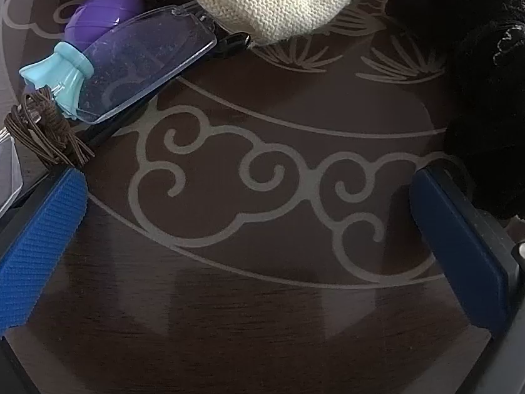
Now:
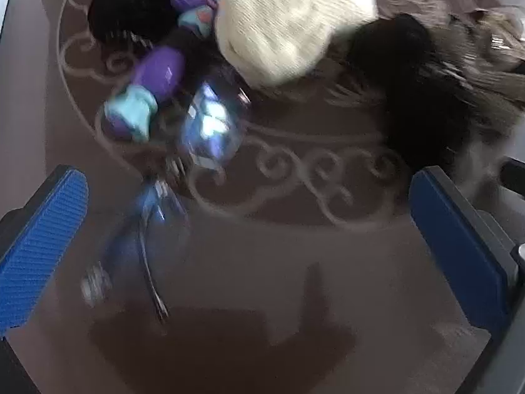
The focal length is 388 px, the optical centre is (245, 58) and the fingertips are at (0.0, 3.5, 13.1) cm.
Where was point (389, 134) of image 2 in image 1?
[449, 131]
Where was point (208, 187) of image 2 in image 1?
[157, 201]
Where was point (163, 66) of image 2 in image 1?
[106, 11]
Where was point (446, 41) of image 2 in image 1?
out of view
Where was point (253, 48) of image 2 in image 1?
out of view
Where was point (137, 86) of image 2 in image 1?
[66, 40]
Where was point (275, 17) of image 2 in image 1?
out of view
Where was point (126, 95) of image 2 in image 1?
[53, 54]
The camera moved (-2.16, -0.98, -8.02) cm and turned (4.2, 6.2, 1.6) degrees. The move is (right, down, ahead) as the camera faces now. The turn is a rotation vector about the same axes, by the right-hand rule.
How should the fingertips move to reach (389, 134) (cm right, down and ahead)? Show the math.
In image 1: (449, 131)
Lens distortion: large, but it has little effect on this depth
Corrected for the turn = (449, 131) rotated by (-4.2, -6.2, -1.6) degrees = (403, 152)
Disparity in y = 152 - 134 = 18 px
Pixels from centre = 152 - 58 = 94 px
Depth = (focal length * move down - pixels from centre * move ahead) / disparity = (388 * (-0.98) - 94 * (-8.02)) / 18 = (-380.24 - (-753.88)) / 18 = 373.64 / 18 = 20.8 cm
Right of the camera: about 8.3 cm
Down from the camera: about 4.4 cm
From the fingertips = (right, down, depth) - fingertips = (8.3, 4.4, 20.8) - (0.0, 3.5, 13.1) = (8.3, 0.9, 7.7) cm
Between the fingers? no
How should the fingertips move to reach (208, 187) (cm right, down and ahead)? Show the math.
In image 1: (157, 201)
Lens distortion: large, but it has little effect on this depth
Corrected for the turn = (157, 201) rotated by (-4.2, -6.2, -1.6) degrees = (113, 243)
Disparity in x = 113 - 208 = -95 px
Pixels from centre = 113 - 245 = -132 px
Depth = (focal length * move right - pixels from centre * move ahead) / disparity = (388 * (-2.16) - (-132) * (-8.02)) / (-95) = (-838.08 - 1058.64) / (-95) = -1896.72 / (-95) = 20.0 cm
Right of the camera: about -2.0 cm
Down from the camera: about 6.9 cm
From the fingertips = (right, down, depth) - fingertips = (-2.0, 6.9, 20.0) - (0.0, 3.5, 13.1) = (-2.0, 3.4, 6.9) cm
Between the fingers? no
